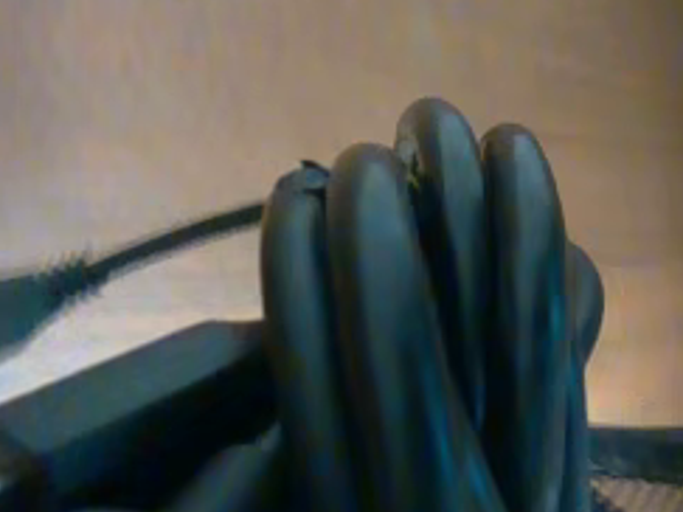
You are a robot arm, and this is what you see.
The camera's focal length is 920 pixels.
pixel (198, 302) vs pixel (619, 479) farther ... pixel (198, 302)
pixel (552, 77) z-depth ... 0.561 m
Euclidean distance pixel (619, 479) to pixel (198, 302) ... 0.178 m
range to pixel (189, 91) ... 0.358 m
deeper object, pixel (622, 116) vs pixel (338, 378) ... pixel (622, 116)
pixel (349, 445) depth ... 0.076 m
